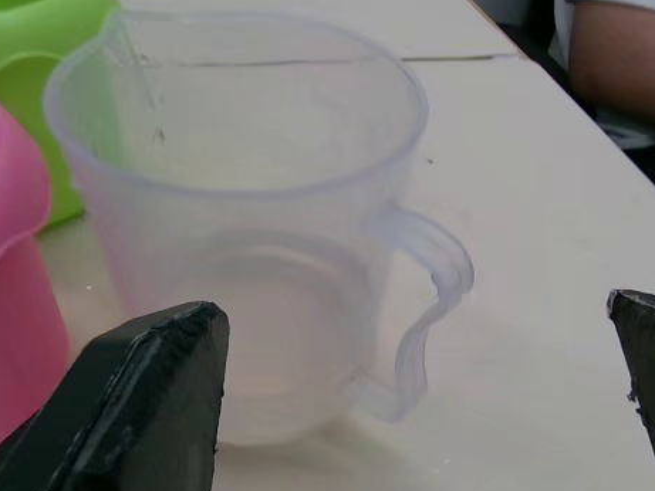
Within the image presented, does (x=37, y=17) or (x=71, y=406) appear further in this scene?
(x=37, y=17)

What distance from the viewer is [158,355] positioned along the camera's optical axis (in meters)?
0.071

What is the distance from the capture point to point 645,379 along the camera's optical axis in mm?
85

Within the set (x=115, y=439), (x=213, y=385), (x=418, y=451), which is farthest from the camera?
(x=418, y=451)

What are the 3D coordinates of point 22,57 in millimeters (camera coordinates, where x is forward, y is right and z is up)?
(182, -94, 58)

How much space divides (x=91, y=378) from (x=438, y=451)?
12.6 centimetres

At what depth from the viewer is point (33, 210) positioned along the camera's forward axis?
5.10 inches

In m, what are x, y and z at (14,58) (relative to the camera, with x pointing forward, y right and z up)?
(0.181, -0.096, 0.058)

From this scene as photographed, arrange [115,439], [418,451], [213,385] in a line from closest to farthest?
1. [115,439]
2. [213,385]
3. [418,451]

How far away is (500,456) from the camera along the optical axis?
6.40 inches

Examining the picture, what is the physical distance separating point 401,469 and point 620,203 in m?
0.182

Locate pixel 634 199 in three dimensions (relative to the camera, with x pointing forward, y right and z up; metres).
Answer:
(0.270, 0.155, 0.023)

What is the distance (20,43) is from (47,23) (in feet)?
0.035

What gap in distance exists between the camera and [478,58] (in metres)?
0.385

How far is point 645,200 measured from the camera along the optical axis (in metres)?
0.271

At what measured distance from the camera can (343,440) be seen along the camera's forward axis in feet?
0.555

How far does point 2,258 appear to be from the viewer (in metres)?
0.127

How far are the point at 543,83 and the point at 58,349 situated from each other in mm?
332

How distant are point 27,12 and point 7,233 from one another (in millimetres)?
96

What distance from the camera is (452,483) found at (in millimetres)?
159

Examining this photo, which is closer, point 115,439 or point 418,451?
point 115,439
